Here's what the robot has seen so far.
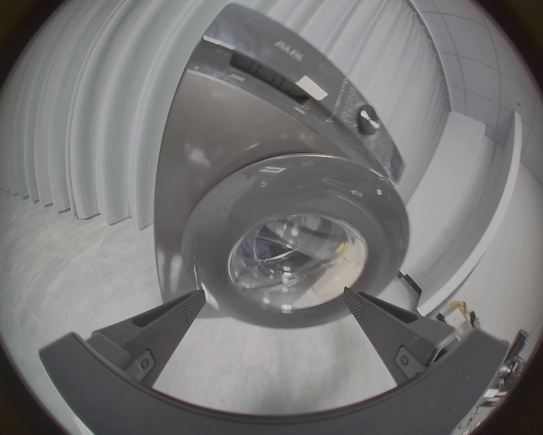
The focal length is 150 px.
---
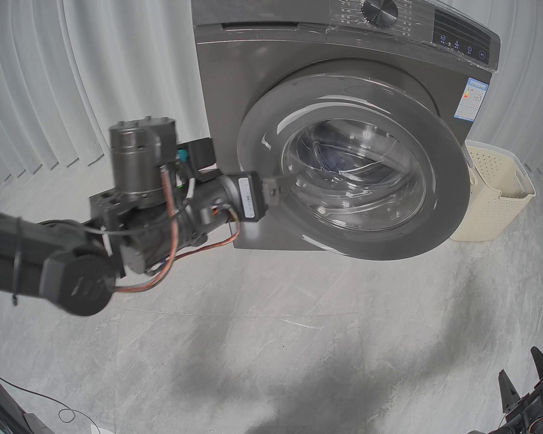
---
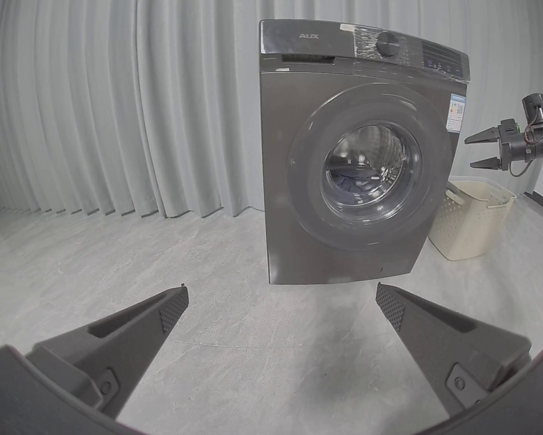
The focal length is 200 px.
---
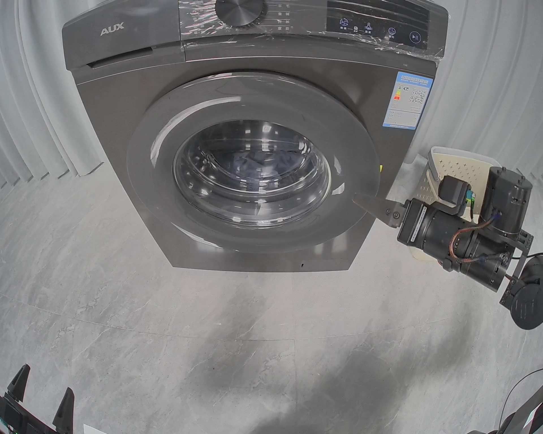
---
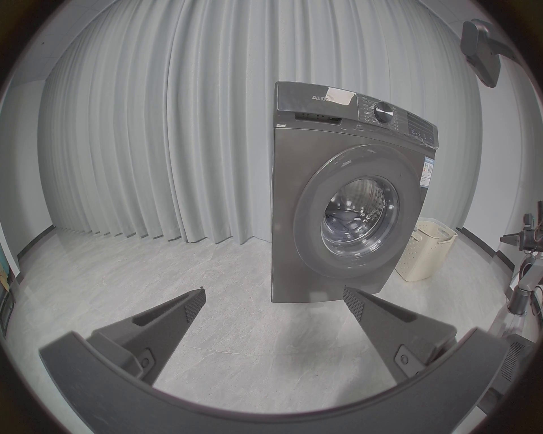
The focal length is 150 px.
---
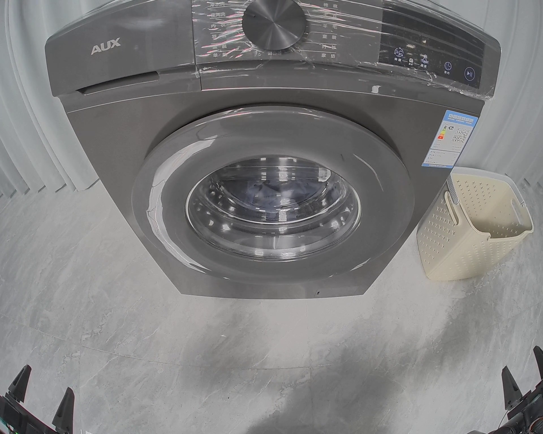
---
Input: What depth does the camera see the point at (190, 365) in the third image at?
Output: About 0.525 metres.
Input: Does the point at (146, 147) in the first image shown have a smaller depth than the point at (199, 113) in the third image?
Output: Yes.
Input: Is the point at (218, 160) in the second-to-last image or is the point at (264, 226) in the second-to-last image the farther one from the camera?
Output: The point at (264, 226) in the second-to-last image.
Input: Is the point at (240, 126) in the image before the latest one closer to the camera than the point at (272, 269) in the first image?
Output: No.
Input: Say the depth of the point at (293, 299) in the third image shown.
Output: About 0.733 metres.
